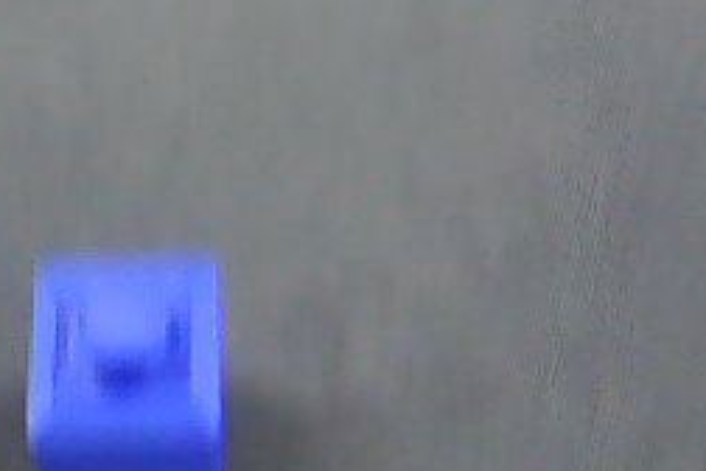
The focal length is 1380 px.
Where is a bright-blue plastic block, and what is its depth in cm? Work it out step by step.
Pixel: (124, 357)
Edge pixels: (29, 392), (222, 392)
Size in pixels = 222 - 29 = 193 px
True size ≈ 4.6 cm
Depth = focal length × true size / size in pixels = 1380 × 4.6 / 193 = 32.9 cm
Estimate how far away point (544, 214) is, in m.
0.448
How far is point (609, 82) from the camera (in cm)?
47.8
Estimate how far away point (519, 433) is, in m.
0.407
